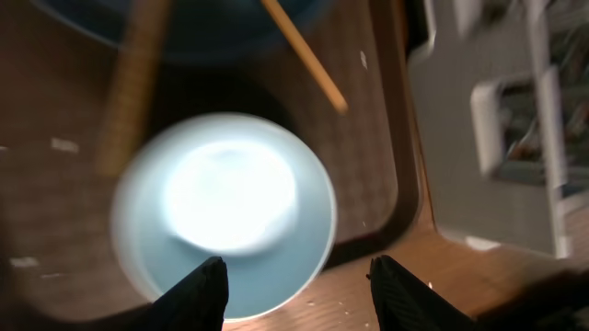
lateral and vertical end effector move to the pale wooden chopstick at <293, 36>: 0.1 cm left, then 6.4 cm up
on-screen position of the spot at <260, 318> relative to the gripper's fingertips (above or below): below
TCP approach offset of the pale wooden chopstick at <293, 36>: 10.1 cm
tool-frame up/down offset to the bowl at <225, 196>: 4.0 cm down
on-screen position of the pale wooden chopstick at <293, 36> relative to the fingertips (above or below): above
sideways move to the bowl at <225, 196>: 4.9 cm left
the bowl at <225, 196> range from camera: 21.1 cm
